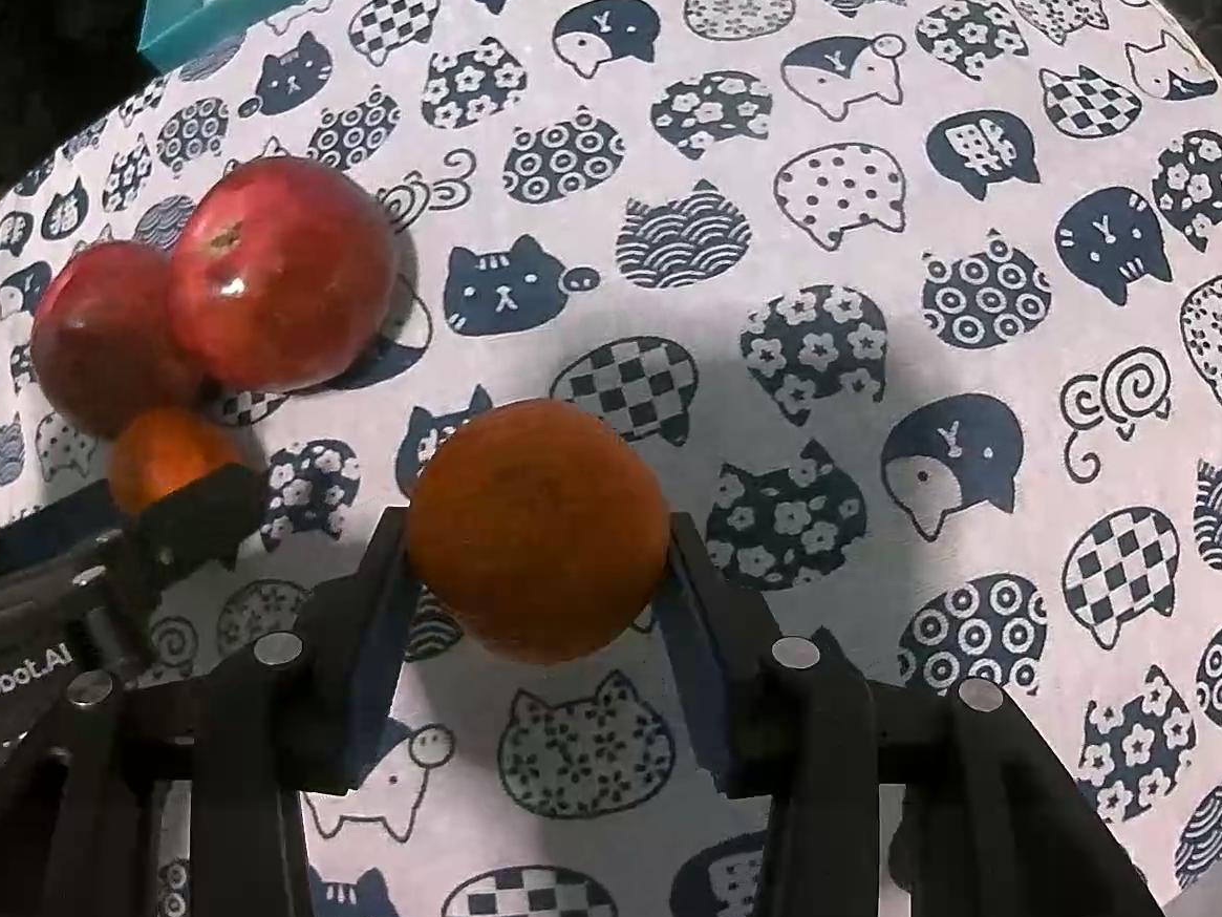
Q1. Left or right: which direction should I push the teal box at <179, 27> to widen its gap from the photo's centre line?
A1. Left.

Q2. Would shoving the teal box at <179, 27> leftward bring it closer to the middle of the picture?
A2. No.

